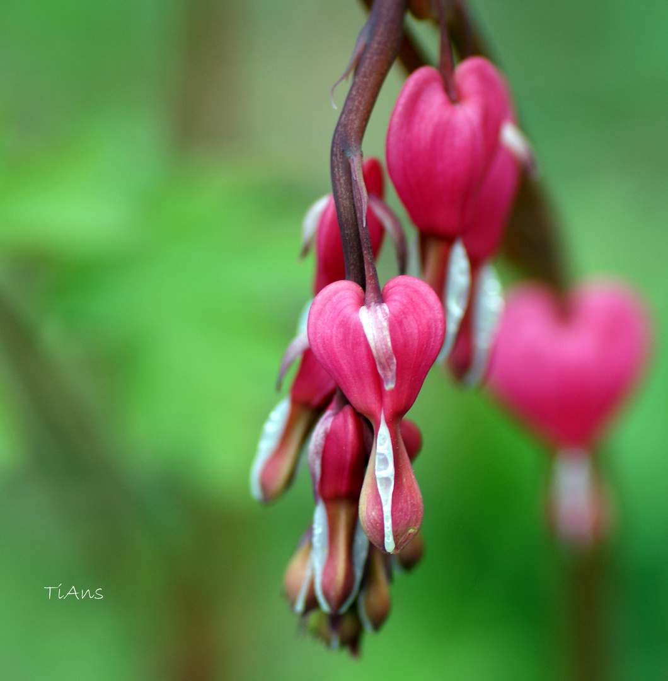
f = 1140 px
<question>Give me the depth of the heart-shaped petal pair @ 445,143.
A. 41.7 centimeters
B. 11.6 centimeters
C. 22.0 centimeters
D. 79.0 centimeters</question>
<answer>B. 11.6 centimeters</answer>
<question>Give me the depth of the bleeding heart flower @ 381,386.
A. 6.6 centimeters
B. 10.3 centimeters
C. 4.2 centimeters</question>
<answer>B. 10.3 centimeters</answer>
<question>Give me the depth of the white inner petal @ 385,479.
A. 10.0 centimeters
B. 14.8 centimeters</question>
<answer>A. 10.0 centimeters</answer>
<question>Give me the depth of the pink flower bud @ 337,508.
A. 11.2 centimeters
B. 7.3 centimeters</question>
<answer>A. 11.2 centimeters</answer>
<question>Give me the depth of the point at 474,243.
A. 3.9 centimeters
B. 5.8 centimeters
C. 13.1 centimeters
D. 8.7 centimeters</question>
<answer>C. 13.1 centimeters</answer>
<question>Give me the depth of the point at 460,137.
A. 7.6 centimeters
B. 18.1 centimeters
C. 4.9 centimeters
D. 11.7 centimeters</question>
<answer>D. 11.7 centimeters</answer>
